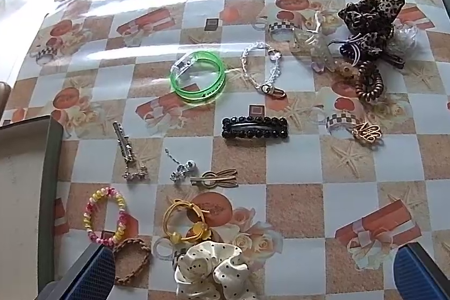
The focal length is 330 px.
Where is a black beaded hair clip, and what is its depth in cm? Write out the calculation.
Position in the image: (248, 126)
Opposite edges: (222, 127), (287, 127)
Size in the image = 287 − 222 = 65 px
Physical size ≈ 8.1 cm
Distance = focal length × physical size ÷ size in the image = 330 × 8.1 ÷ 65 = 41.1 cm
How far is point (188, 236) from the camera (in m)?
0.37
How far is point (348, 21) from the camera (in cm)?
45.2
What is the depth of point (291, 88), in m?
0.44
